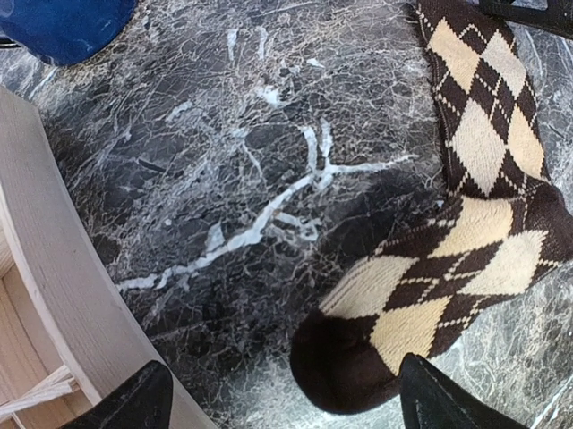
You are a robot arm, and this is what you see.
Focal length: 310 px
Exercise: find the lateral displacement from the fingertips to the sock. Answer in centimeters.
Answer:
Maybe 5.1 cm to the right.
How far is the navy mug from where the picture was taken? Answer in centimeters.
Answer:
The depth is 11.9 cm.
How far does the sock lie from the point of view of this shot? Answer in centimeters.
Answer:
Looks like 11.4 cm.
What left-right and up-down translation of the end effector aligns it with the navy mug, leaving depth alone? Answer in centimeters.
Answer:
Correction is 12.1 cm to the left and 12.9 cm up.
